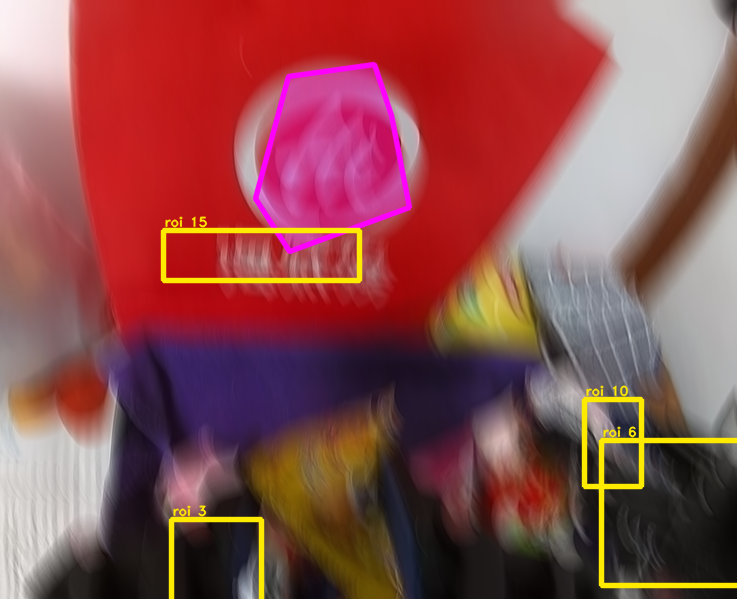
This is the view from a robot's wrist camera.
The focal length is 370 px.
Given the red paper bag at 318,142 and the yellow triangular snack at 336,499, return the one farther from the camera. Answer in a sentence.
The red paper bag, it's more distant.

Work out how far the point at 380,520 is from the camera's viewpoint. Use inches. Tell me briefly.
3.9 in from the camera.

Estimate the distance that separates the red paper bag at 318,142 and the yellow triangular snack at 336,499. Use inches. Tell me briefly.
Around 5.4 in, point to point.

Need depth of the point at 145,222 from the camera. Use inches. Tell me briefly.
Roughly 5.8 in.

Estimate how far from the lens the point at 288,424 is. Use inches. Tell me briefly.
Estimated at 8.6 in.

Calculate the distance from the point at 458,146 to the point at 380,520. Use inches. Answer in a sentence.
That's roughly 6.3 in.

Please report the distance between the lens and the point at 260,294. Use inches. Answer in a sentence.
I'd say 8.0 in.

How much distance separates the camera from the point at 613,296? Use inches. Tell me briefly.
About 15.7 in from the camera.

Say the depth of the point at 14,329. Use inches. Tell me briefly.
Somewhere near 5.0 in.

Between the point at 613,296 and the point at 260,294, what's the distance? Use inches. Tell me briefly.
Close to 16.8 in.

